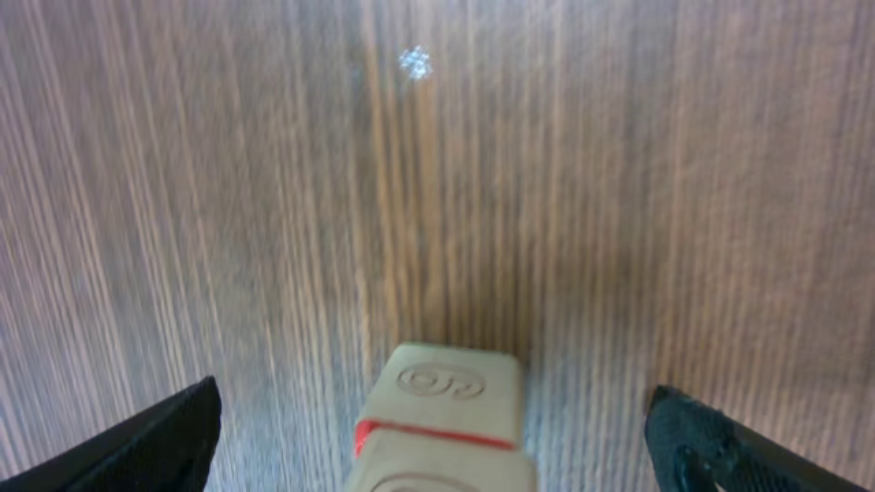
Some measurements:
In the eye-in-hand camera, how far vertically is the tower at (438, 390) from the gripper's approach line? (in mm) up by 7
